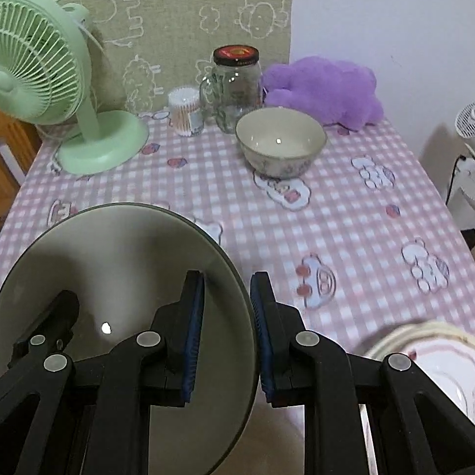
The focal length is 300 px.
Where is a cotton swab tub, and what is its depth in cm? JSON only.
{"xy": [184, 111], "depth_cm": 47.7}
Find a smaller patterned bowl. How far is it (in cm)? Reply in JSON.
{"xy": [280, 141], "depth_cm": 44.8}
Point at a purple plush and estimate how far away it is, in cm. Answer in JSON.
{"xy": [326, 92], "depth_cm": 47.2}
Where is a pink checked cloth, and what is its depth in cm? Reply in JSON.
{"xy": [326, 222], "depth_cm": 38.0}
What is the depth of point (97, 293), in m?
0.138
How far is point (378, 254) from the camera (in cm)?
34.3
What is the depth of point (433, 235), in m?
0.353
